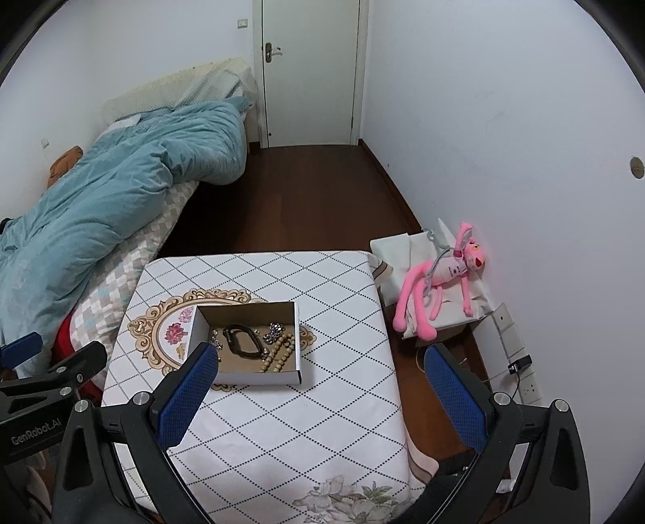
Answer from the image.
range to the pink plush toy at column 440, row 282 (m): 0.809
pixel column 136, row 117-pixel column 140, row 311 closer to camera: pixel column 140, row 311
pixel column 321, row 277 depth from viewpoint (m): 0.529
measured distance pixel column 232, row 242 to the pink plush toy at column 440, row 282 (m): 1.011
